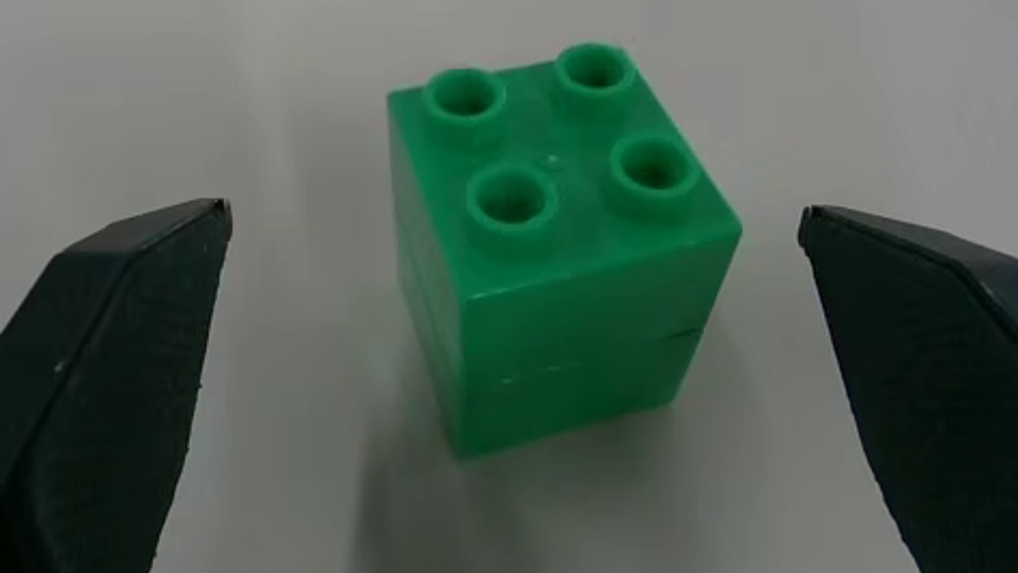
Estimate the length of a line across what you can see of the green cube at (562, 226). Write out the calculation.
Real span ≈ 4.9 cm
Edge pixels: (520, 67), (613, 414)
Span in pixels = sqrt((613 - 520)^2 + (414 - 67)^2) = 359 px
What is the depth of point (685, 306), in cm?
10.3
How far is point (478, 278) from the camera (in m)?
0.09
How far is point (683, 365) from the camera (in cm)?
11.3
